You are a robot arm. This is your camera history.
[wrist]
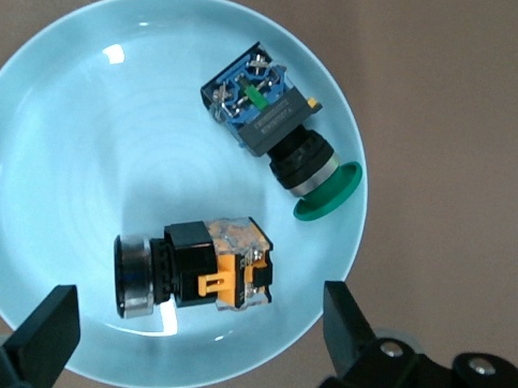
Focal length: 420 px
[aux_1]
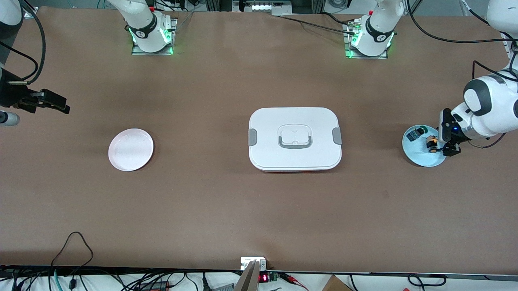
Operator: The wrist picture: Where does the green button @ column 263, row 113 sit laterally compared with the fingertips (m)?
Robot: right 0.024 m
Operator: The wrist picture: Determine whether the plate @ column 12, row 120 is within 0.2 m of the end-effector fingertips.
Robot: yes
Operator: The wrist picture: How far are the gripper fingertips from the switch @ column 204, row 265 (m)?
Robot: about 0.011 m
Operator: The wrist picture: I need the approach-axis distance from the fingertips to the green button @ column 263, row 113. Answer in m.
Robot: about 0.017 m
